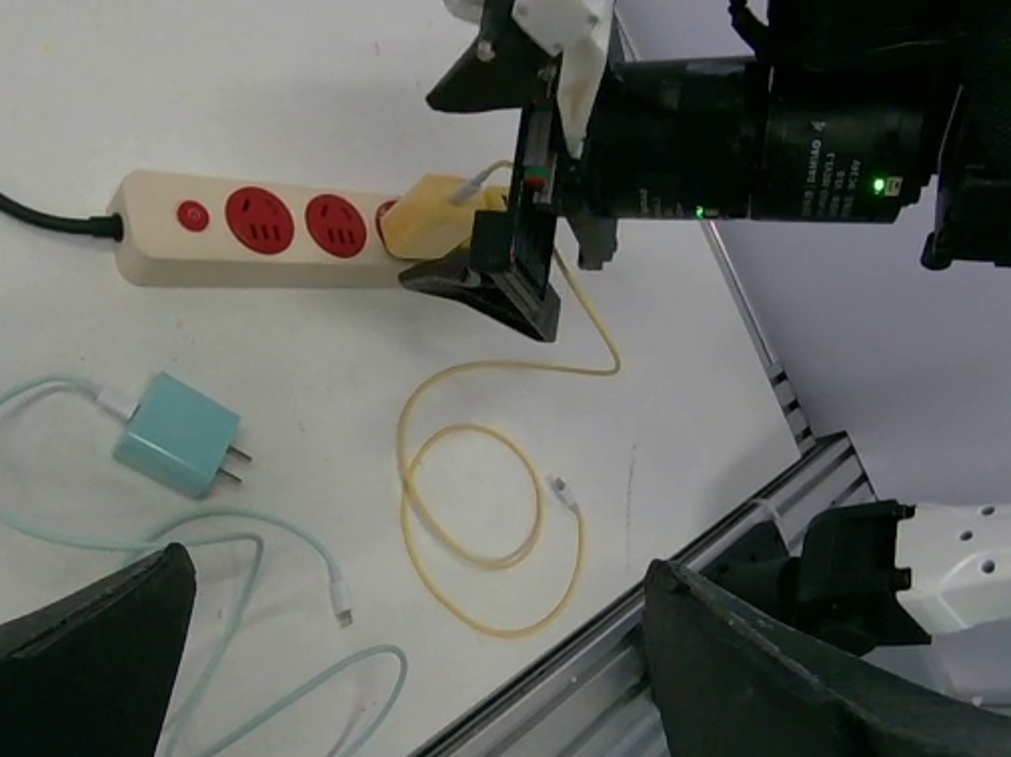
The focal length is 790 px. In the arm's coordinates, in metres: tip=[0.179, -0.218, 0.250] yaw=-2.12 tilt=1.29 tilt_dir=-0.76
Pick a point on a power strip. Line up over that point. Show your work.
Power strip: pixel (199, 233)
Where the gripper would land: (102, 669)
Offset right in the picture ≈ 0.004 m
Offset up in the picture ≈ 0.202 m
Picture right, in the arm's axes = (cos(yaw), sin(yaw)) = (cos(-2.12), sin(-2.12)) = (-0.522, -0.853)
Picture up, in the arm's axes = (-sin(yaw), cos(yaw)) = (0.853, -0.522)
Move = offset right · picture right + offset up · picture up = 0.004 · (-0.522, -0.853) + 0.202 · (0.853, -0.522) = (0.170, -0.109) m
Goal = tip + move = (0.179, -0.218) + (0.170, -0.109) = (0.349, -0.327) m
Distance to move = √(0.170² + (-0.109)²) = 0.202 m
Lined up before the move (within 0.02 m)? 0.202 ≥ 0.02, so no
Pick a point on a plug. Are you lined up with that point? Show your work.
Plug: pixel (181, 435)
Where the gripper would land: (102, 669)
Offset right in the picture ≈ 0.011 m
Offset up in the picture ≈ 0.101 m
Picture right, in the arm's axes = (cos(yaw), sin(yaw)) = (cos(-2.12), sin(-2.12)) = (-0.522, -0.853)
Picture up, in the arm's axes = (-sin(yaw), cos(yaw)) = (0.853, -0.522)
Move = offset right · picture right + offset up · picture up = 0.011 · (-0.522, -0.853) + 0.101 · (0.853, -0.522) = (0.080, -0.062) m
Goal = tip + move = (0.179, -0.218) + (0.080, -0.062) = (0.259, -0.280) m
Distance to move = √(0.080² + (-0.062)²) = 0.101 m
Lined up (within 0.02 m)? 0.101 ≥ 0.02, so no
